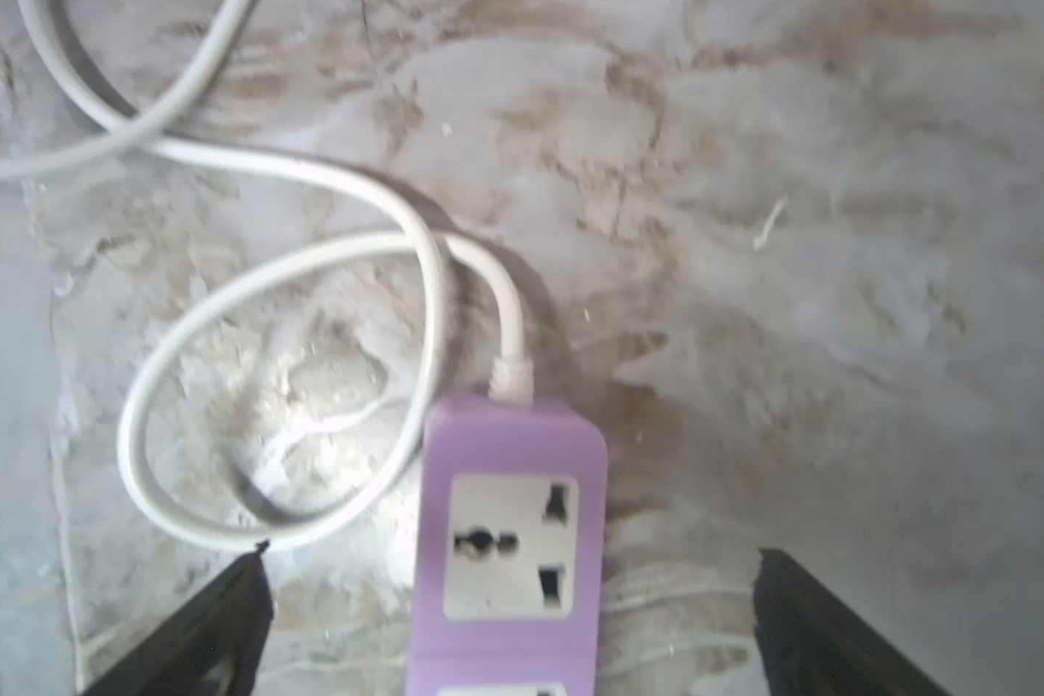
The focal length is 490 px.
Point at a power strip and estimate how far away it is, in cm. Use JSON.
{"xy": [506, 604], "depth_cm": 12.3}
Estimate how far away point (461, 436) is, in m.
0.122
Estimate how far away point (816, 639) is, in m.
0.073
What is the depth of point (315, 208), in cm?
17.3
